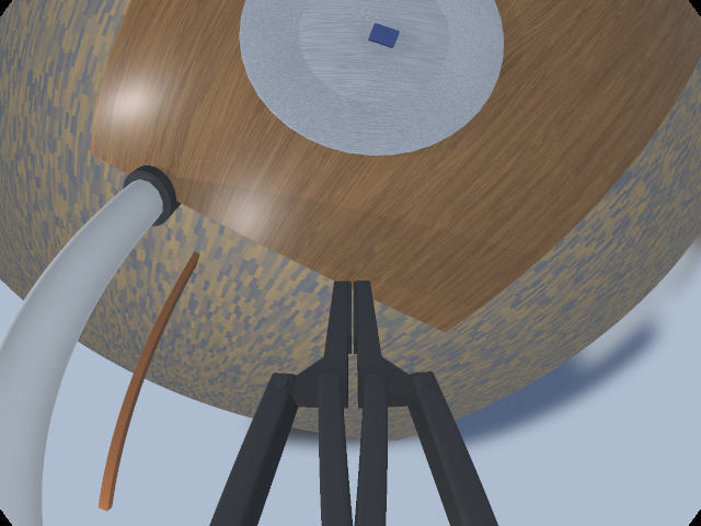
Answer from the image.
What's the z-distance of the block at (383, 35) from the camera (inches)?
I'd estimate 7.3 inches.
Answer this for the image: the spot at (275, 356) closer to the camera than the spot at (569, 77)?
no
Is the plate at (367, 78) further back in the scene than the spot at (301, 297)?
no
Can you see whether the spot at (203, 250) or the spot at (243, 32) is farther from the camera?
I'd go with the spot at (203, 250).
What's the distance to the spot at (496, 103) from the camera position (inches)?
The spot at (496, 103) sits about 9.5 inches away.
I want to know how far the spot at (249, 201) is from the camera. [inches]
Roughly 12.7 inches.
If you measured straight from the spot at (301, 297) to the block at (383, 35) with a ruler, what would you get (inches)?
I'd say 64.0 inches.
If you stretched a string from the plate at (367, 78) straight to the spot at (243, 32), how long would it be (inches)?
Looks like 5.3 inches.
